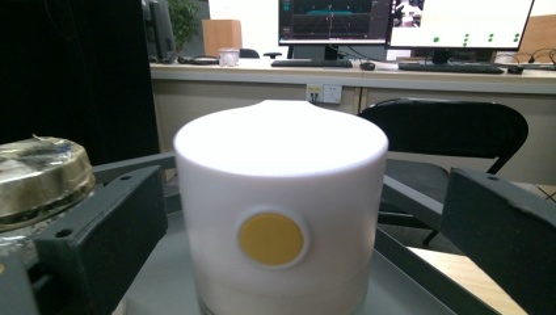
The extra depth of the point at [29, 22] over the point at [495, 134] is 0.41 m.
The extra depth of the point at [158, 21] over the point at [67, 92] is 0.57 m.
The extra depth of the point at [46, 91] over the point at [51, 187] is 1.10 m.
